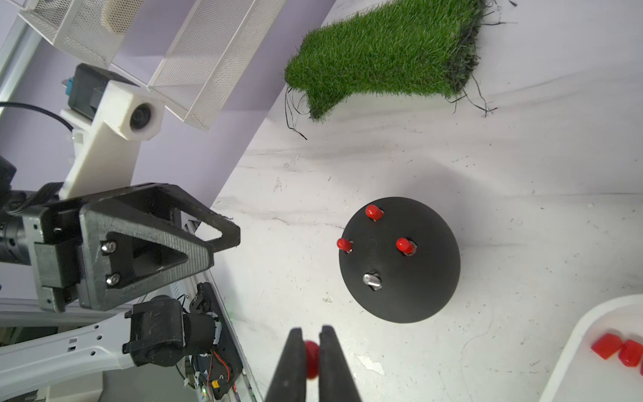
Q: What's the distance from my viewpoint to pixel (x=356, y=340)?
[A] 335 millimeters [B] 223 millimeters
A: [A]
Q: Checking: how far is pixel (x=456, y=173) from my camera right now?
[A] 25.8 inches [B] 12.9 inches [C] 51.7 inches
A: [B]
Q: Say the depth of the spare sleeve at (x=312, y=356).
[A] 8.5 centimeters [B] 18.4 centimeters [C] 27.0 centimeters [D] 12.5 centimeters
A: [A]
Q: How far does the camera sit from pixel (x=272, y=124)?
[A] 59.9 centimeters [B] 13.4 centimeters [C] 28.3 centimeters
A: [A]
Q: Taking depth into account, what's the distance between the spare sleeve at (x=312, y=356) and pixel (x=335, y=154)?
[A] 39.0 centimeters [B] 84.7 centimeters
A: [A]
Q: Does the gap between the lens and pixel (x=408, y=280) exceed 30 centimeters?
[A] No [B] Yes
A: [A]
